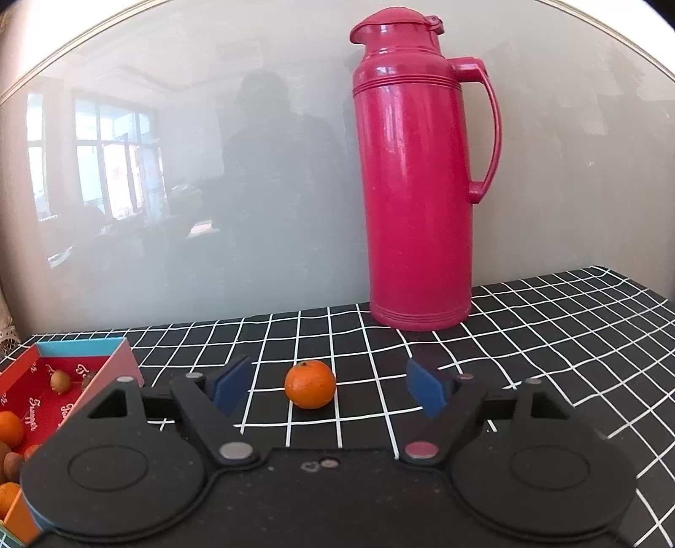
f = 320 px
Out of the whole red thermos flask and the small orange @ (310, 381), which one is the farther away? whole red thermos flask
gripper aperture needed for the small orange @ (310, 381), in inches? 1.6
